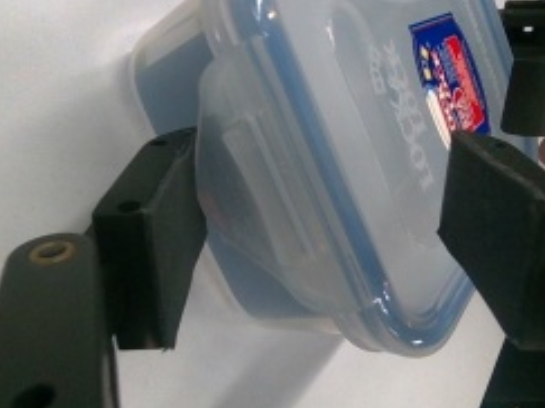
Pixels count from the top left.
Query: What is the distance between the camera and the point at (238,202) (m)? Format: JSON
Result: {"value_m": 0.086}
Query: What's the depth to the container at (344,113) (m)? Format: JSON
Result: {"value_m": 0.084}
Query: Which is closer: the point at (344,36), the point at (205,335)? Format: JSON
Result: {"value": "point at (344,36)"}
